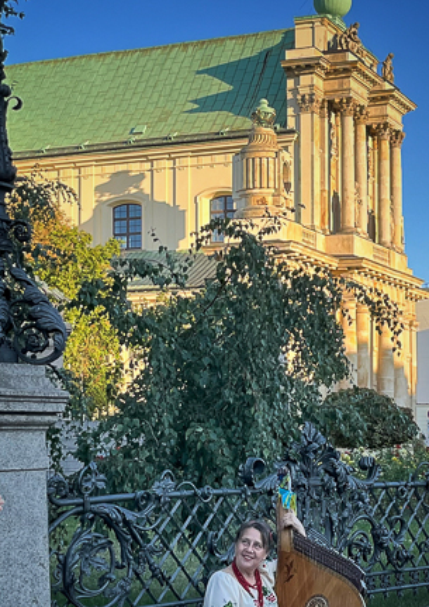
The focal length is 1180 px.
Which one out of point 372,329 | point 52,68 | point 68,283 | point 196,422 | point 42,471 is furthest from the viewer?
point 52,68

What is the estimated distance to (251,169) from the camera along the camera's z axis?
169ft

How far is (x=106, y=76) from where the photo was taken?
68.8 meters

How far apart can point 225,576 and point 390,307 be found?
787 centimetres

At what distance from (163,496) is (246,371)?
477cm

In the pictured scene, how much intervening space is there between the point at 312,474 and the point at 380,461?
9.49 metres

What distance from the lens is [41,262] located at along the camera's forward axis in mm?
11599

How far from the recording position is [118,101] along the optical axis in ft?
217

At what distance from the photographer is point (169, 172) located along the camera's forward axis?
6206 cm

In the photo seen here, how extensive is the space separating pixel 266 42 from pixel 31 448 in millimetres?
61746

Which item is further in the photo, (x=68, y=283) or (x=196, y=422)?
(x=68, y=283)

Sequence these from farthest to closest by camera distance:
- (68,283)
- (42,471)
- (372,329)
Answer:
(372,329)
(68,283)
(42,471)

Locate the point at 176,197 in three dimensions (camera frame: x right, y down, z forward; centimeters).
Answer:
(-199, -555, 6192)

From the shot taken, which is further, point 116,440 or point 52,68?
point 52,68

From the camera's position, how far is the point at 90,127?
214 ft

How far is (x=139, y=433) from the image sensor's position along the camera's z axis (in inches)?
420

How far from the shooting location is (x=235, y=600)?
5452mm

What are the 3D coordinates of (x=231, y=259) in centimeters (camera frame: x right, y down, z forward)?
(17, -43, 1159)

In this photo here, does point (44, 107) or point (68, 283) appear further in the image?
point (44, 107)

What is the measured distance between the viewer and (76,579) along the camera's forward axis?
5576mm

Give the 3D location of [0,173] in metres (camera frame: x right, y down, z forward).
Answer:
(-0.94, -0.57, 5.22)

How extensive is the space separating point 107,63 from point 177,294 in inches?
2376

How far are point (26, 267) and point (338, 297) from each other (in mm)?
3205
